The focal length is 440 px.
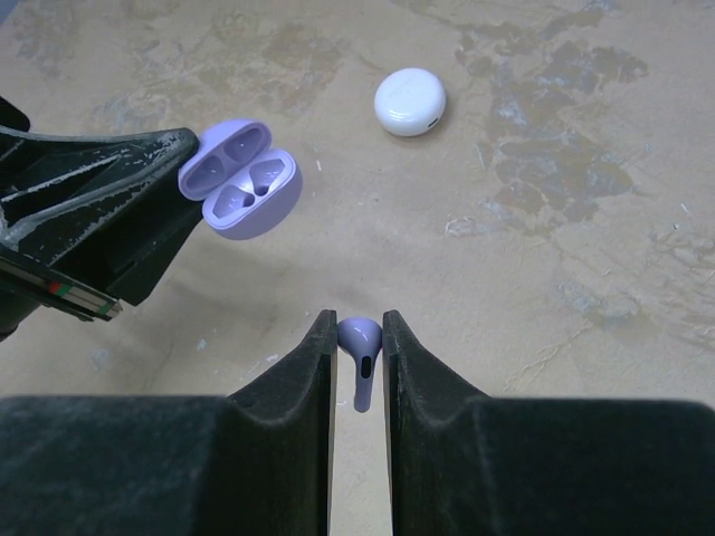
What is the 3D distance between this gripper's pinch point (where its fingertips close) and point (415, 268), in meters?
0.139

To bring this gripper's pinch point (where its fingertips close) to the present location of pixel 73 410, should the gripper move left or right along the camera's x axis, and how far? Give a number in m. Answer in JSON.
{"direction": "left", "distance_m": 0.022}

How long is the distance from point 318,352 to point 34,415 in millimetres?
72

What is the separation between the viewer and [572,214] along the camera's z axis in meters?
0.269

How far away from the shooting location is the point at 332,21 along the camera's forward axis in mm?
357

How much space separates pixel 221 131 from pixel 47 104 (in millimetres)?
339

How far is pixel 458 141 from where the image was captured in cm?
30.1

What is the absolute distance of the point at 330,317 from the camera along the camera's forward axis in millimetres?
137

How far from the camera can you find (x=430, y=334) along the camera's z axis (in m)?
0.269

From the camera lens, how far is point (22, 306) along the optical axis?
0.206 metres

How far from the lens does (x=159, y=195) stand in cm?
20.9

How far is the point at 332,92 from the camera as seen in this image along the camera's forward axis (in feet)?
1.105

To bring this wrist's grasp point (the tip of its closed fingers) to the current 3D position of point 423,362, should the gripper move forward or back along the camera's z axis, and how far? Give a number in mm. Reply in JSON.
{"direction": "back", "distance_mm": 50}

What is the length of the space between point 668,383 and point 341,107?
10.88 inches

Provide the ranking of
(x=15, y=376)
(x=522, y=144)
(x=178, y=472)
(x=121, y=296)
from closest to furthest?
(x=178, y=472), (x=121, y=296), (x=522, y=144), (x=15, y=376)

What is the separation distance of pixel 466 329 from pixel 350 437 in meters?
0.095

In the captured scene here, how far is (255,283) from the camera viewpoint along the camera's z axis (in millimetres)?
306

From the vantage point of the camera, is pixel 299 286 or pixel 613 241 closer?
pixel 613 241

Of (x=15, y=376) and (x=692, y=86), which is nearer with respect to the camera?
(x=692, y=86)

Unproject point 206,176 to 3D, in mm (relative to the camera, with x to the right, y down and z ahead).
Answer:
(-72, -44, 198)

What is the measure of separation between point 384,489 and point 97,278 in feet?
0.619

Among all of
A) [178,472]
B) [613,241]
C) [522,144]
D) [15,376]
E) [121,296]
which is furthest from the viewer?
[15,376]

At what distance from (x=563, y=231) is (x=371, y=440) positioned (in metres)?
0.172

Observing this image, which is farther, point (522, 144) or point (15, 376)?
point (15, 376)

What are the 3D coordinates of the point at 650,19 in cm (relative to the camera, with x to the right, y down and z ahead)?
(19.4, -17.3, 29.4)

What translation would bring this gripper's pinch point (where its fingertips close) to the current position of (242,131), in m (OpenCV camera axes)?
(-0.052, -0.078, 0.041)

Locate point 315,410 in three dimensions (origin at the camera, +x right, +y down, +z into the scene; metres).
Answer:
(-0.008, 0.023, 0.072)
